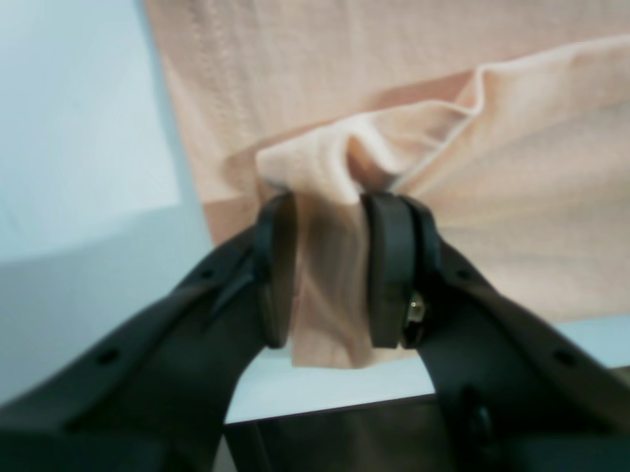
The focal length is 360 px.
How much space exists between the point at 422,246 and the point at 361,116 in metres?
0.045

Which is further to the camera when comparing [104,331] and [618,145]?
[104,331]

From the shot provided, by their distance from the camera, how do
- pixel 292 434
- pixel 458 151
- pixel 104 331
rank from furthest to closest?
pixel 292 434 > pixel 104 331 > pixel 458 151

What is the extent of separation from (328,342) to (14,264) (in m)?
0.122

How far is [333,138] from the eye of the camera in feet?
0.331

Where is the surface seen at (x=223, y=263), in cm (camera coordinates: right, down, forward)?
(-2.2, 0.7, 8.9)

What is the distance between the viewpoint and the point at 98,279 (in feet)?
0.454

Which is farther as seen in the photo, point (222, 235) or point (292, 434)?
point (292, 434)

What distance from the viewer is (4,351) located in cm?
15.8

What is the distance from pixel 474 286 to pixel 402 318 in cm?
2.0

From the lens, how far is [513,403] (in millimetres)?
61

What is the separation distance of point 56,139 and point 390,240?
113mm

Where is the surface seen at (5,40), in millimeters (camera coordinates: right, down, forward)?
(-93, -59, 113)

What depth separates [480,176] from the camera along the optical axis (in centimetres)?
10.4

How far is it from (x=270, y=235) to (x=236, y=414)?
0.103 m

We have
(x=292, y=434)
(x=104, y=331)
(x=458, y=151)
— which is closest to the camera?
(x=458, y=151)

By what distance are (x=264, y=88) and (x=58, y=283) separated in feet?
0.354

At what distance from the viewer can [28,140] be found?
0.405 ft

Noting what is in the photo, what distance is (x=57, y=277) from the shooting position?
14.1 centimetres

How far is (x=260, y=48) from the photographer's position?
0.105 meters

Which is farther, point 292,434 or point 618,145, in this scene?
point 292,434

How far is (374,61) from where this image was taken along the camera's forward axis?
0.347 feet

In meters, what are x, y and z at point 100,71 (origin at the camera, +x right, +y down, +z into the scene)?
(-0.064, -0.050, 0.112)
